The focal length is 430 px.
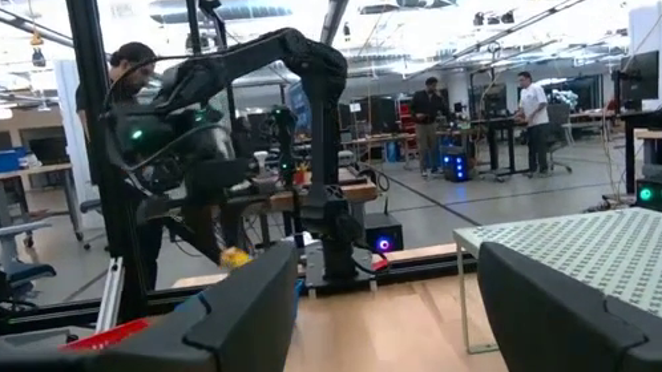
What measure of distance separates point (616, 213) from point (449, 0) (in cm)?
545.4

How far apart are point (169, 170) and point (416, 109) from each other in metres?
5.350

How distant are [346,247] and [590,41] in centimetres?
585.0

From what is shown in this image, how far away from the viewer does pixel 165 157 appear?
0.567 m

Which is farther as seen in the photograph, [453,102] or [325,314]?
[453,102]

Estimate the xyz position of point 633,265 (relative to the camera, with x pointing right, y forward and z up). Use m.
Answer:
(0.245, 0.333, -0.064)

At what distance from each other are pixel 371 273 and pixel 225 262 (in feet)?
0.931

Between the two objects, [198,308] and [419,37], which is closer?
[198,308]

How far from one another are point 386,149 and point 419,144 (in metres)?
0.452

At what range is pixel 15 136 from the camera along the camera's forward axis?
513.6 centimetres

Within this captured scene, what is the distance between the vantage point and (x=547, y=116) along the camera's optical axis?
5.249m

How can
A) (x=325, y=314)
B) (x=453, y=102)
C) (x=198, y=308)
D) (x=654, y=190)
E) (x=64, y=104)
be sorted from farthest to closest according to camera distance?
(x=453, y=102), (x=64, y=104), (x=654, y=190), (x=325, y=314), (x=198, y=308)

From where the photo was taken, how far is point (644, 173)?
3454mm

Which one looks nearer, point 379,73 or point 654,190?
point 654,190

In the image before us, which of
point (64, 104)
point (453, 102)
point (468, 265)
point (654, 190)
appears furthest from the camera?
point (453, 102)

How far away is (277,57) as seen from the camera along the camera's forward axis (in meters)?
0.658

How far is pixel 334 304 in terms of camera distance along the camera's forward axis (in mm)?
718

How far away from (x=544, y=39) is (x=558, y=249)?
5841mm

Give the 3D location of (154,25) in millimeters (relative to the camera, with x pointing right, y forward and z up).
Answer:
(-1883, 4722, 1721)

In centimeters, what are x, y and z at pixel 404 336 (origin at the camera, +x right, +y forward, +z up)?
(10.1, 57.8, -20.4)

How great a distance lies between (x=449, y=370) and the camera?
1.596 feet

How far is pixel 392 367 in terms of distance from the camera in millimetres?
509

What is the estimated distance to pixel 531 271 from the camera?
0.083 metres
